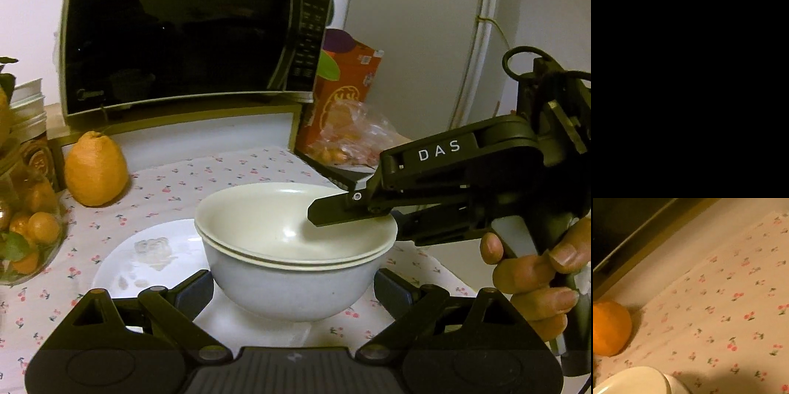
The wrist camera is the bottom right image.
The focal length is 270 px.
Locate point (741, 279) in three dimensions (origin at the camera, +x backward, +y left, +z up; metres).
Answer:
(-0.368, -0.070, 0.024)

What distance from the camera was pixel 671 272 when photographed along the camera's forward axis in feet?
1.588

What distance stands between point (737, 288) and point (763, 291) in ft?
0.143

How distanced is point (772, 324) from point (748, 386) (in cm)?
7.3

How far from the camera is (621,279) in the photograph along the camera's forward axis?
479mm

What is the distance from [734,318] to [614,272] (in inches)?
9.79

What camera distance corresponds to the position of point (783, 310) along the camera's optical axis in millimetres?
284

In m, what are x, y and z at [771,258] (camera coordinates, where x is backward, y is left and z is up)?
(-0.357, -0.110, 0.054)

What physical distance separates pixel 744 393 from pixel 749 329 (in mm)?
78

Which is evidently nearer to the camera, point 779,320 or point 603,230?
point 779,320

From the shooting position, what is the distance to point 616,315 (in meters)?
0.422

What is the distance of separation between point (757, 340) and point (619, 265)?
0.295 metres

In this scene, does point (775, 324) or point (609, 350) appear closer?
point (775, 324)

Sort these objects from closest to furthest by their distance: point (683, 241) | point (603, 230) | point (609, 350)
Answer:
point (603, 230) < point (609, 350) < point (683, 241)

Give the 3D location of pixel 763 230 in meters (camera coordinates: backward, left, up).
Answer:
(-0.407, -0.114, 0.106)

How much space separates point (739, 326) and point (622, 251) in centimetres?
26.9

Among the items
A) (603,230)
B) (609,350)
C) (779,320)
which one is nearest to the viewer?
(779,320)

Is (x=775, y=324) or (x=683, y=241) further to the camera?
(x=683, y=241)

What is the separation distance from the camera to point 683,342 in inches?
13.86

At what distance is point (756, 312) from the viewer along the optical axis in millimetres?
308

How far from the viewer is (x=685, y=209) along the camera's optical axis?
0.436m

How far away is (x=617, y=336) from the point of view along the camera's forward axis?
41.5 centimetres

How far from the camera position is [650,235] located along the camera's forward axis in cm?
45.2
